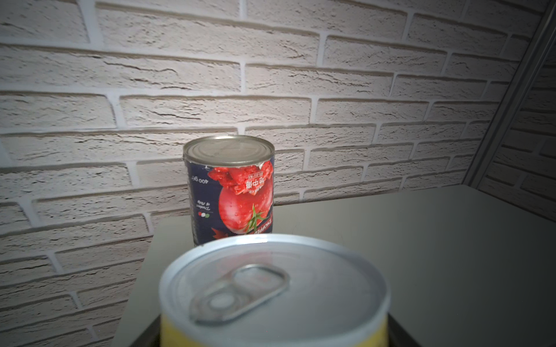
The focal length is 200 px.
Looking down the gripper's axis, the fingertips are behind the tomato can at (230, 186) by 2.3 inches.
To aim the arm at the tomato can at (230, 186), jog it 1.1 inches to the left and 0.9 inches up.
